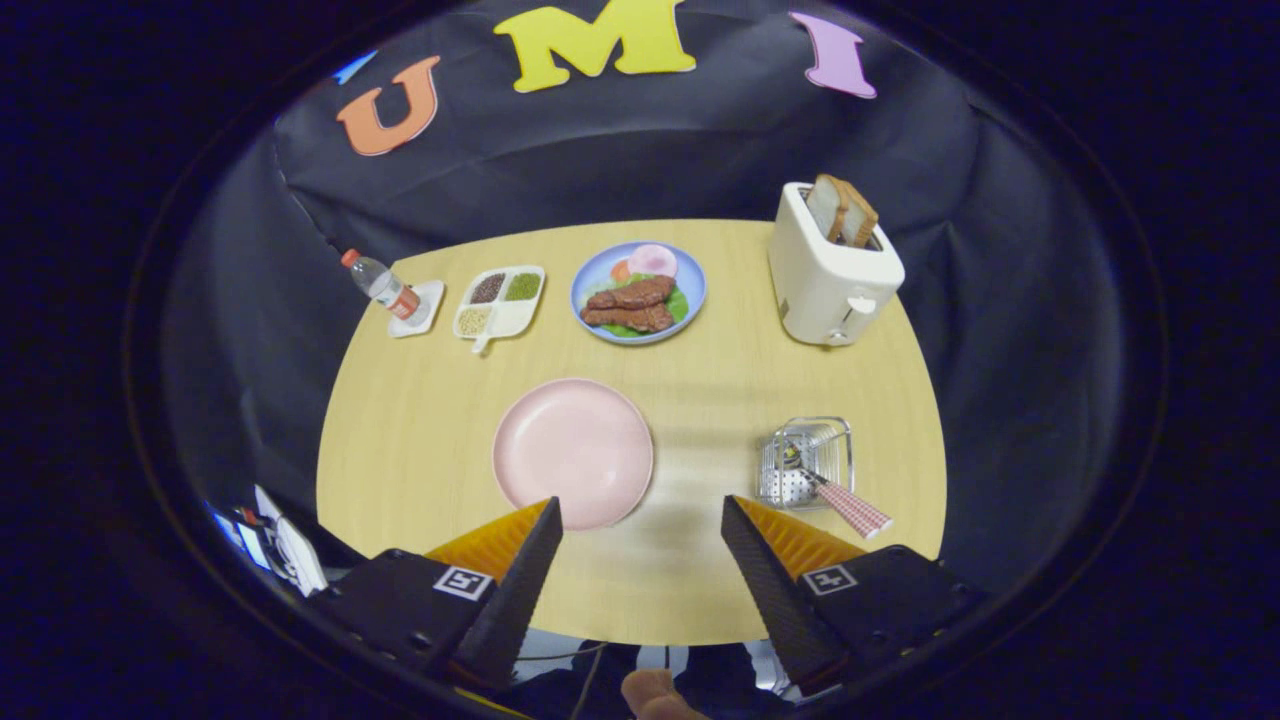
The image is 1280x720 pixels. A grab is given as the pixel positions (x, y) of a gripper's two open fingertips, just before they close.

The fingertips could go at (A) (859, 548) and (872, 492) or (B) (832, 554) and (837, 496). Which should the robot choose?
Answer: A

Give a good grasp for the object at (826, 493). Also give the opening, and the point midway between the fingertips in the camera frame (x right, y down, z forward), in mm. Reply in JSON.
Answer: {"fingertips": [[865, 493], [869, 540]], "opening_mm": 48, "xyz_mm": [171, 135, 179]}

